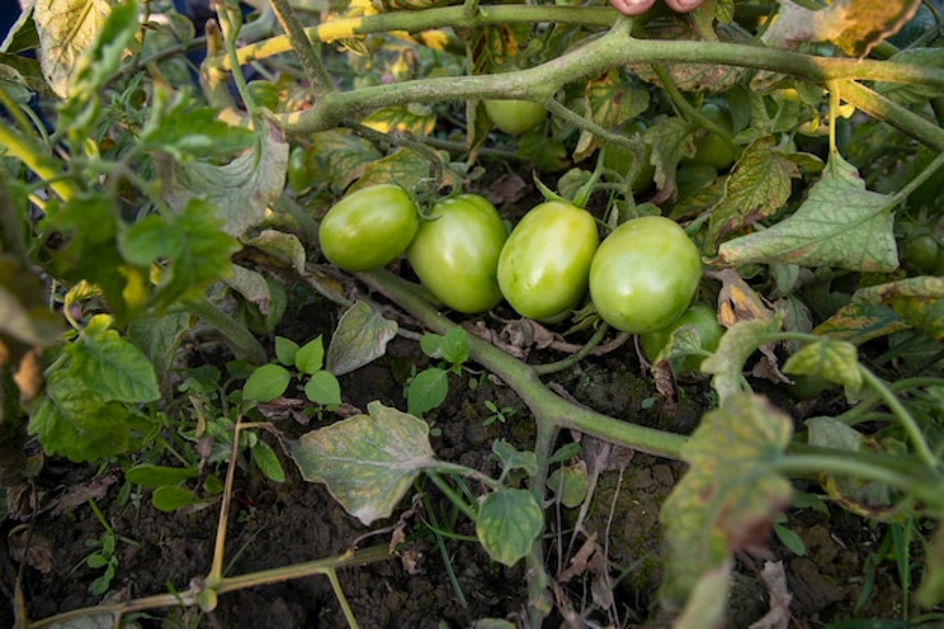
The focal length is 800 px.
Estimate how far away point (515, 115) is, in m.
0.496
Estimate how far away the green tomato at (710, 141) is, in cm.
48.6
